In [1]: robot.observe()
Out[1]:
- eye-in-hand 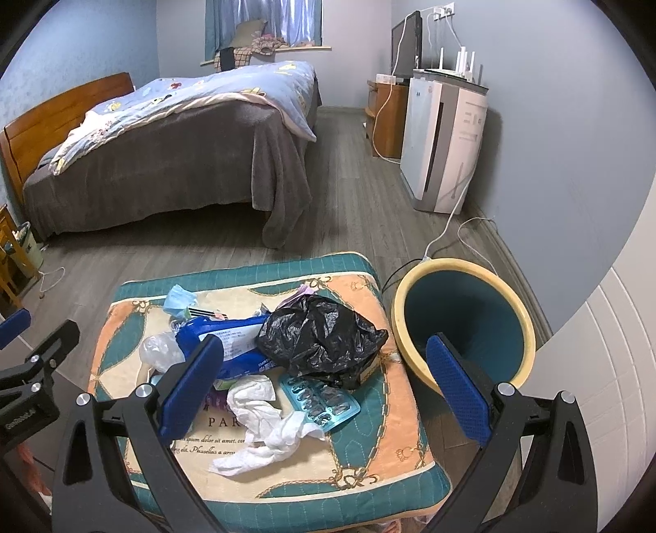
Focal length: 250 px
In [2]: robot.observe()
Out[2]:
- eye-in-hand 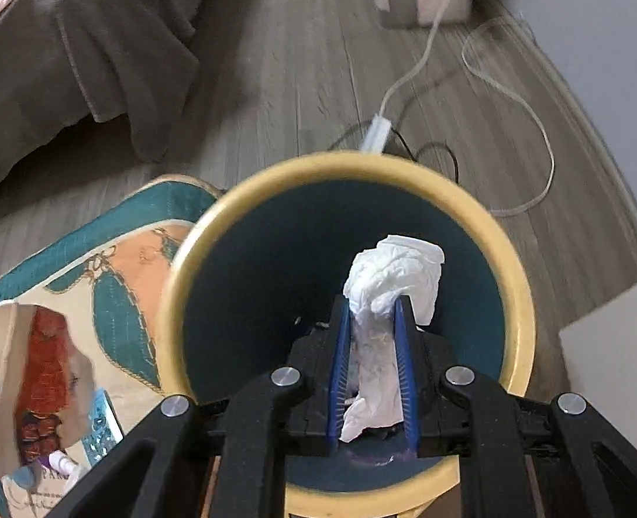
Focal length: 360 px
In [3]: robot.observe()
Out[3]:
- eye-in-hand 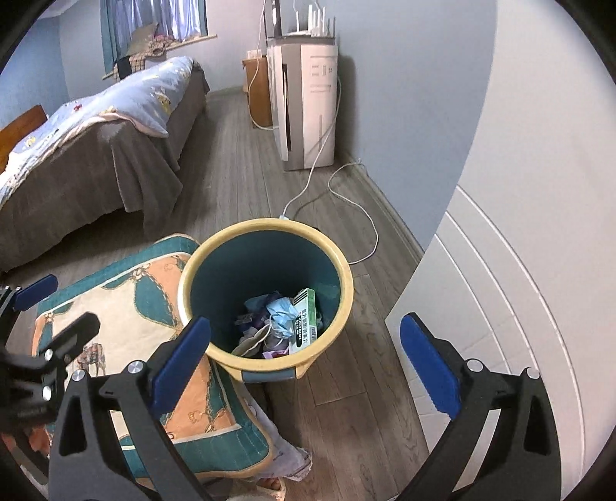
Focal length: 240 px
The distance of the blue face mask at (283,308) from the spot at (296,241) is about 13.6 centimeters.
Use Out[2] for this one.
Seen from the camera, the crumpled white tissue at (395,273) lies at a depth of 12.0 centimeters.
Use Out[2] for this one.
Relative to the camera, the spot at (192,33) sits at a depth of 73.0 centimeters.
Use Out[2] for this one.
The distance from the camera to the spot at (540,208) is 47.3 centimeters.
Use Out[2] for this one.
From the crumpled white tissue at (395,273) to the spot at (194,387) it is 18.0 centimeters.
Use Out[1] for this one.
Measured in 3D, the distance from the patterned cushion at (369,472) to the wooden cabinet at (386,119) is 157.6 centimeters.
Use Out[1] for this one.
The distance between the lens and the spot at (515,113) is 56.1 centimeters.
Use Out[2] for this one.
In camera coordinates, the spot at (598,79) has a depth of 37.0 centimeters.
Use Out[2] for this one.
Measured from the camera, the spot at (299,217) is 29.6 centimeters away.
